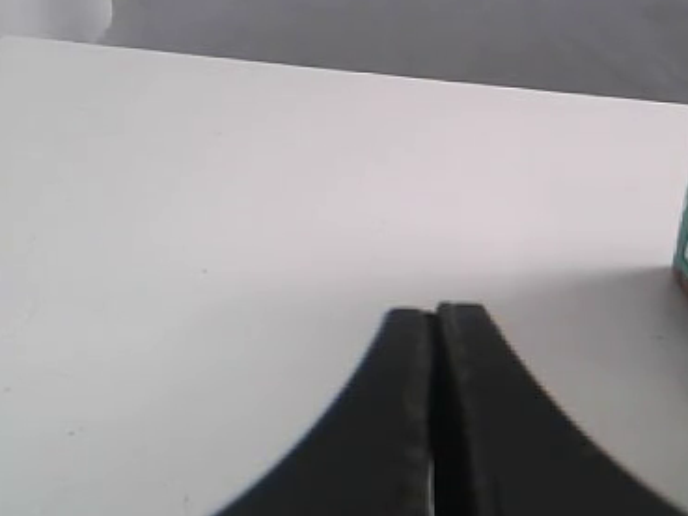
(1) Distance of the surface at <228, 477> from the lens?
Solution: Around 14.3 in
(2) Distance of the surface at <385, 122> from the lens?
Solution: Around 23.9 in
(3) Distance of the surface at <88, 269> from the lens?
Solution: Around 18.6 in
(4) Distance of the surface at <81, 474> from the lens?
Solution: Around 14.4 in
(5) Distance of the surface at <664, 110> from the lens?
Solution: Around 24.5 in
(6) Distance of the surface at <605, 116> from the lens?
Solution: Around 24.2 in
